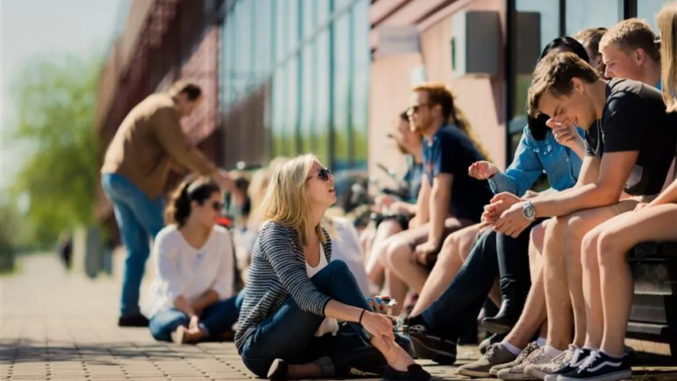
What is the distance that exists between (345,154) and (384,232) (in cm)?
946

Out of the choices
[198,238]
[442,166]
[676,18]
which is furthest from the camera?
[198,238]

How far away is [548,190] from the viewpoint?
1029 cm

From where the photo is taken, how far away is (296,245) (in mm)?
9480

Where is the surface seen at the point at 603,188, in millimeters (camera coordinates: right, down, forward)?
(1110, -8, 8529)

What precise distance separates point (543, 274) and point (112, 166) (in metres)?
8.87

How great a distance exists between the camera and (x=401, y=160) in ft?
61.1

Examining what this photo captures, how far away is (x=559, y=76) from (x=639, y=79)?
813mm

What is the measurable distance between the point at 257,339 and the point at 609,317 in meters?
2.00

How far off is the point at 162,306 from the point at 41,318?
19.1ft

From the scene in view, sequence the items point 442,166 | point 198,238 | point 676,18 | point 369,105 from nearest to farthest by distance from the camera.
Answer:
point 676,18 < point 442,166 < point 198,238 < point 369,105

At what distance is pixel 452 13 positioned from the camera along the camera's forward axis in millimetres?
16725

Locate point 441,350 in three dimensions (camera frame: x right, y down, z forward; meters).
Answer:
(0.53, 0.83, 10.53)

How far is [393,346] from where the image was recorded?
29.3 ft

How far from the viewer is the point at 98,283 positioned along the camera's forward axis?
51.2m

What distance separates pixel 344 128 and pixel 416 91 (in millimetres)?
10830

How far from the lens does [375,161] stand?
20760 mm

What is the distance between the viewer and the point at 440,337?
1056cm

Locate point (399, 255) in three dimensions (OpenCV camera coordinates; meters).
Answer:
(0.38, 0.40, 12.62)

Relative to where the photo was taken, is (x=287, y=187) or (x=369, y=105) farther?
(x=369, y=105)

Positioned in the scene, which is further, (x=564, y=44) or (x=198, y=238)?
(x=198, y=238)

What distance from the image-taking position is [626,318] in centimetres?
808
